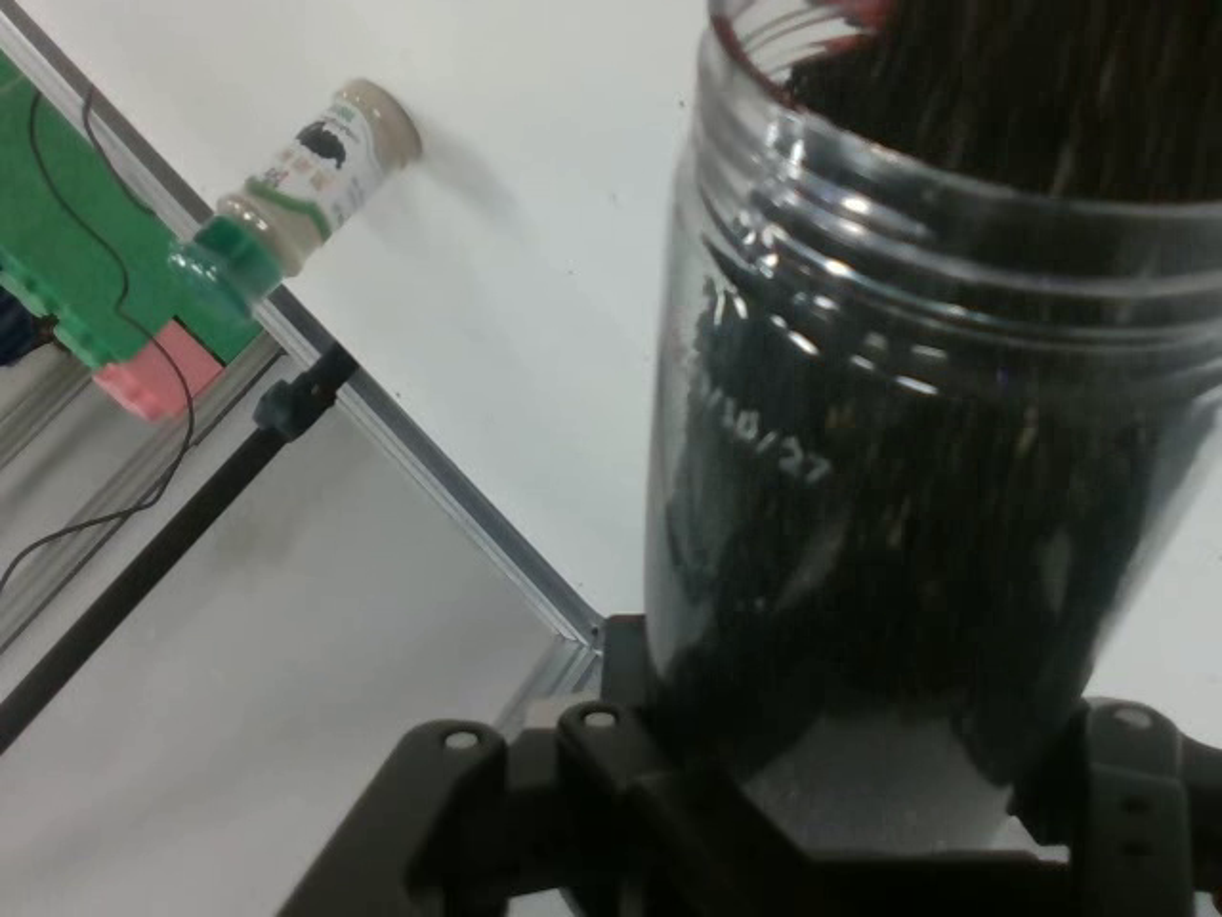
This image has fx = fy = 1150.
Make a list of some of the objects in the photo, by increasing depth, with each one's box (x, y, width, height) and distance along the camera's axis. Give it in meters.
seasoning bottle: [170, 78, 252, 239]; 0.428 m
black metal pole: [0, 348, 357, 407]; 0.790 m
green foam mat: [0, 55, 258, 314]; 2.293 m
pink foam piece: [94, 321, 129, 99]; 2.530 m

